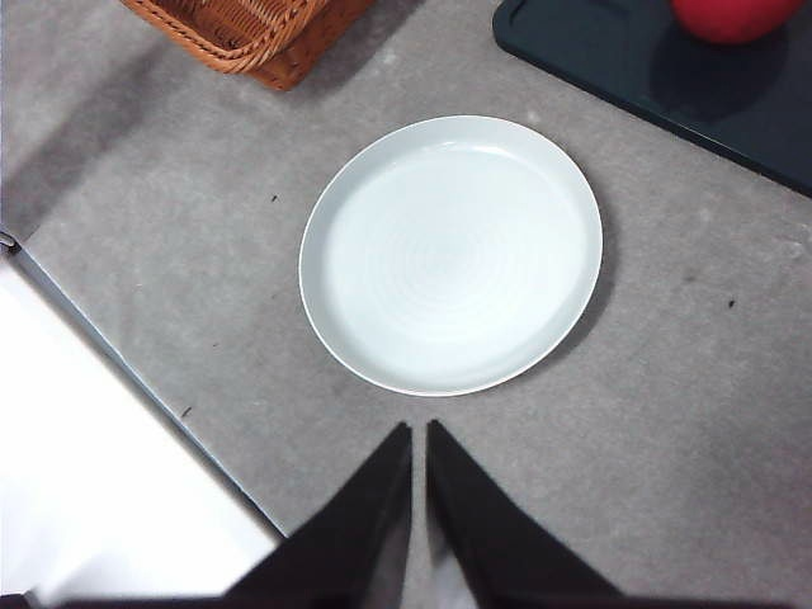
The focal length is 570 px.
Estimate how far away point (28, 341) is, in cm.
42.3
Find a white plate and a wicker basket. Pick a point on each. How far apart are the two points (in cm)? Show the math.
White plate: pixel (449, 256), depth ≈ 35.8 cm
Wicker basket: pixel (272, 41), depth ≈ 38.2 cm
Gap across the image ≈ 18.6 cm
Depth gap = 38.2 − 35.8 = 2.4 cm
Distance = √(gap across the image² + depth gap²) = √(18.6² + 2.4²) = 18.8 cm
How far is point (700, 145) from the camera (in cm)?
34.3
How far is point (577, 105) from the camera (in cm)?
37.5
